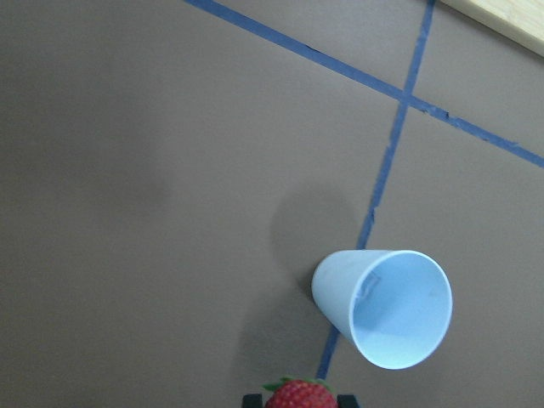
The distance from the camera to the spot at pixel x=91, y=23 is 26.8 centimeters.
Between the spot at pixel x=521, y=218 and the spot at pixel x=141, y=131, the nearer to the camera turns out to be the spot at pixel x=141, y=131.
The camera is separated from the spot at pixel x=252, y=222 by 30.7 centimeters.
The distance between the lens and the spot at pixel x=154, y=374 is 28.6 centimeters.
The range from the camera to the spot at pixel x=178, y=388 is 29.1 centimeters.
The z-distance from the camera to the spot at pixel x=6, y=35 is 25.3 centimeters.
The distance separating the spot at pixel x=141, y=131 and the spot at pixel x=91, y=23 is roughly 7.9 centimeters.
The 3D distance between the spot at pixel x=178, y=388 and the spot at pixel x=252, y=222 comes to 13.5 centimeters.
